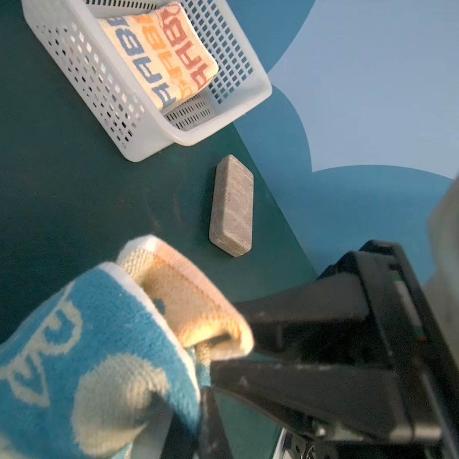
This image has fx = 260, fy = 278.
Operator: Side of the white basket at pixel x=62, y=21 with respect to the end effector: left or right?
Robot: left
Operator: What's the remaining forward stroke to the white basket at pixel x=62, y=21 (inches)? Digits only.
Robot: 9.7
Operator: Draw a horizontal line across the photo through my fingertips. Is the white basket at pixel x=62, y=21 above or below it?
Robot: above
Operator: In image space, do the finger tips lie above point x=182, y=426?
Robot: yes
